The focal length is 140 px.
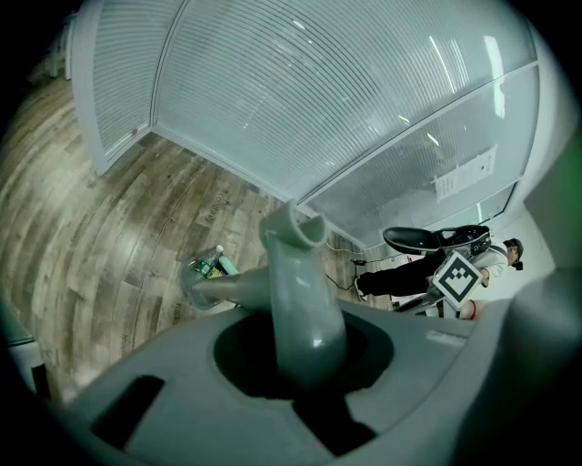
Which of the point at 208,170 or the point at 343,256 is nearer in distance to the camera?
the point at 208,170

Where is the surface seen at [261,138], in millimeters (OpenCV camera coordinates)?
(-192, -552, 708)

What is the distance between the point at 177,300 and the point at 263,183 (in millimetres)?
889

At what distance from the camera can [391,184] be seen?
92.2 centimetres

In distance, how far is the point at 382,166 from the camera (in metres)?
0.81

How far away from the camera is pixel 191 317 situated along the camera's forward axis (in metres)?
0.45

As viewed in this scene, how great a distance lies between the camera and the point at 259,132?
675 mm

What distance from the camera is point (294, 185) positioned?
39.79 inches

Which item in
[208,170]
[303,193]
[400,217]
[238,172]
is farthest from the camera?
[400,217]

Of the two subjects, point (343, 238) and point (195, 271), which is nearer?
point (195, 271)

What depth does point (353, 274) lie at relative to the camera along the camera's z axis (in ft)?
4.63

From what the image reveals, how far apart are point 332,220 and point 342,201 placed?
0.927 ft

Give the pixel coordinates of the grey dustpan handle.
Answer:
[296,274]

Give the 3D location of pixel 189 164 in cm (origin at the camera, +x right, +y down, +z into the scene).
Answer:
(-65.1, -42.4, 68.2)

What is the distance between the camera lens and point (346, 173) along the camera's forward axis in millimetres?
845

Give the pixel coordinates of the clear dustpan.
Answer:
[205, 274]

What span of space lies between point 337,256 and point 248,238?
92.3cm

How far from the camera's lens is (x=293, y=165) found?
0.87m

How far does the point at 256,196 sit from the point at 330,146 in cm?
59.5
